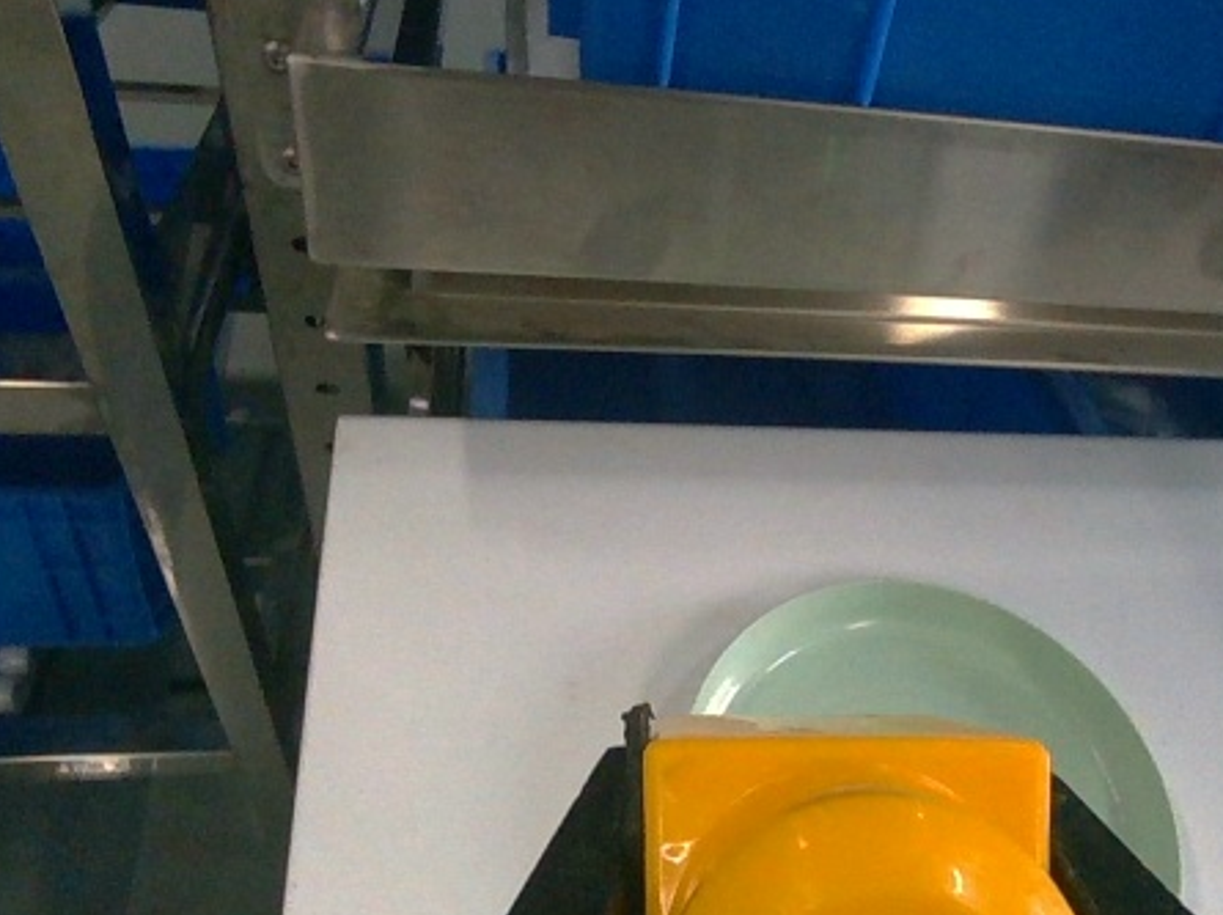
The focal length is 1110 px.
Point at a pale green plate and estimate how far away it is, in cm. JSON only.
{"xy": [850, 649], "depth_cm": 44.1}
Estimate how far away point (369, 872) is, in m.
0.364
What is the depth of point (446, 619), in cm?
42.9
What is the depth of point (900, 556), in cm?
49.0
